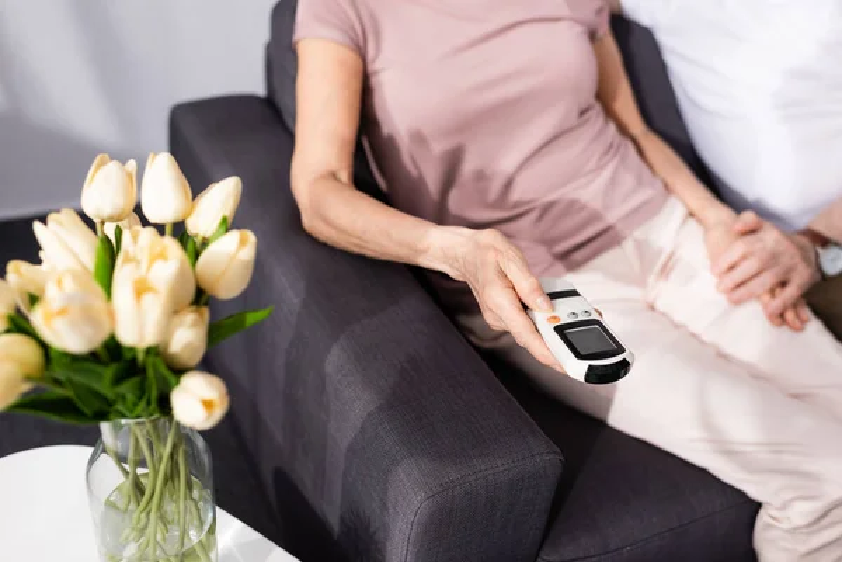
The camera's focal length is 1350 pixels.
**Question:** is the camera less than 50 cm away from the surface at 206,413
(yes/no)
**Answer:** no

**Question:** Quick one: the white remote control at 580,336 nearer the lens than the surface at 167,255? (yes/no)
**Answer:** no

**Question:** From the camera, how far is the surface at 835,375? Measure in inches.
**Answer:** 58.8 in

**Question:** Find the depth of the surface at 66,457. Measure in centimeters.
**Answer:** 132.8 cm

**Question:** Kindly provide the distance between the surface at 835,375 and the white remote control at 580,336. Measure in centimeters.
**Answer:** 40.1 cm

